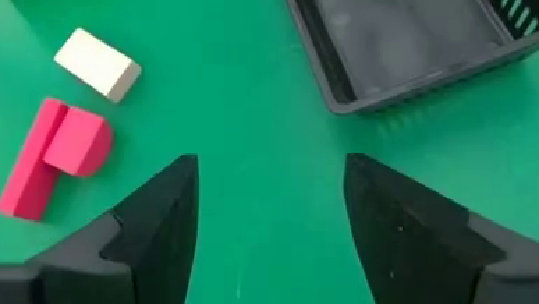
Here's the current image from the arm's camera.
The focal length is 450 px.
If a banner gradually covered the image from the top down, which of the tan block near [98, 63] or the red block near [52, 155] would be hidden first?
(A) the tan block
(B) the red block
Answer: A
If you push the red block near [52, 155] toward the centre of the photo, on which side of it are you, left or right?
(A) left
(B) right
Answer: A
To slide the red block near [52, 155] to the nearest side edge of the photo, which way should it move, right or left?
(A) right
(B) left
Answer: B
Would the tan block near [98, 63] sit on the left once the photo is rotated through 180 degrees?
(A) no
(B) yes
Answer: A
